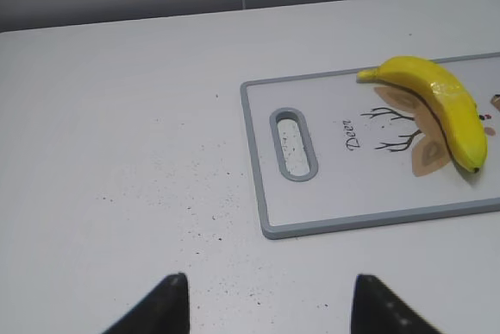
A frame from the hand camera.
The separation between the fingertips and the banana measures 0.395 metres.
In the left-right direction, the board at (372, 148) is displaced from the claw by 0.112 metres right.
By my estimate, the board is 0.449 metres from the camera.
